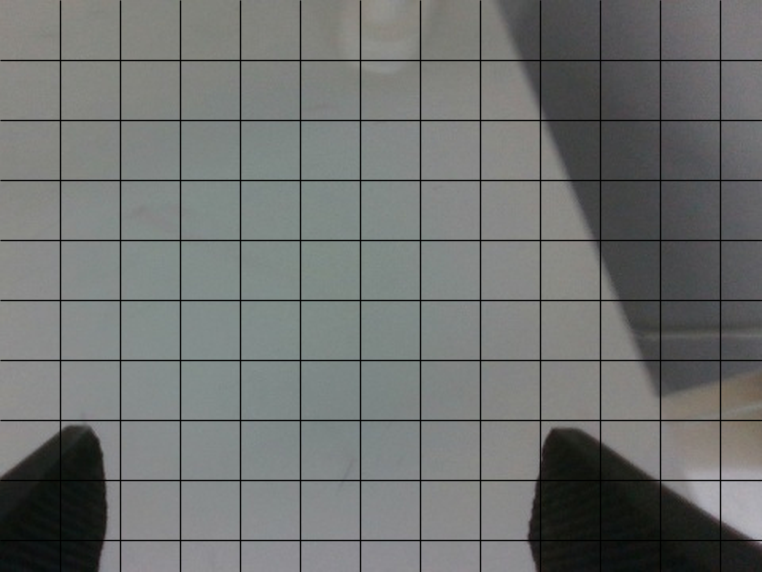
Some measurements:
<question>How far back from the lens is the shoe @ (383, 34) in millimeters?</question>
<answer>425 mm</answer>
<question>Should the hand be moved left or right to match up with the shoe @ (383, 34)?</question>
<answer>right</answer>
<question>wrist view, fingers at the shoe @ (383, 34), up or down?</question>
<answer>up</answer>
